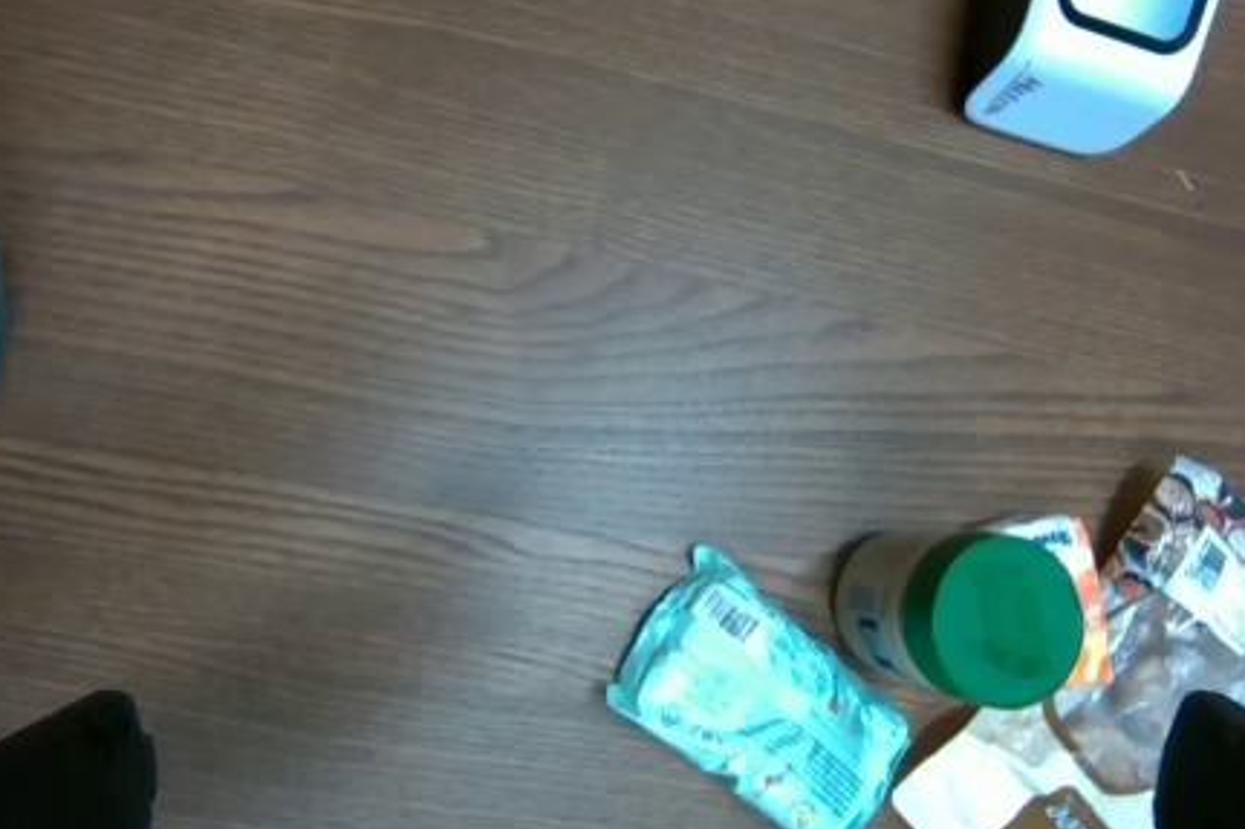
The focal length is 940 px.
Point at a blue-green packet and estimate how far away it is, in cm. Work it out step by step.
Location: (732, 686)
Opposite edges: (651, 619), (884, 789)
Span in pixels = sqrt((884 - 651)^2 + (789 - 619)^2) = 288 px
Real span: about 12.0 cm
Depth = focal length * real span / span in pixels = 940 * 12.0 / 288 = 39.2 cm
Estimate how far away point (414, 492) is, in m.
0.395
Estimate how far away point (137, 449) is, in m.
0.374
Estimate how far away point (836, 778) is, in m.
0.389
